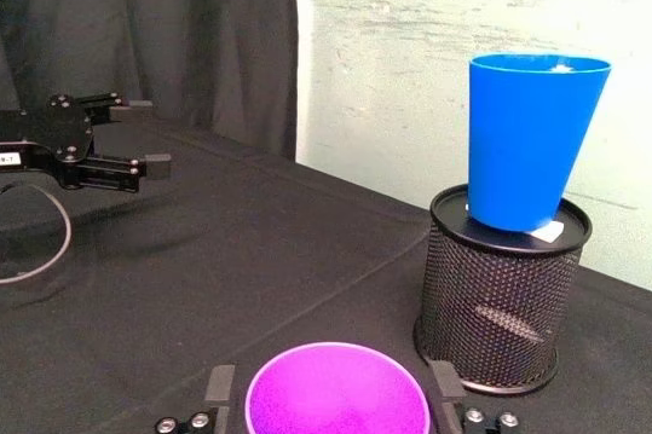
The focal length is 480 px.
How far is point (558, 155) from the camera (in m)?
0.22
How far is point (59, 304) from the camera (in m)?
0.35
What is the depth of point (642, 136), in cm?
59.1
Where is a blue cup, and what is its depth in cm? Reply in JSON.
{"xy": [532, 102], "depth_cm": 20.8}
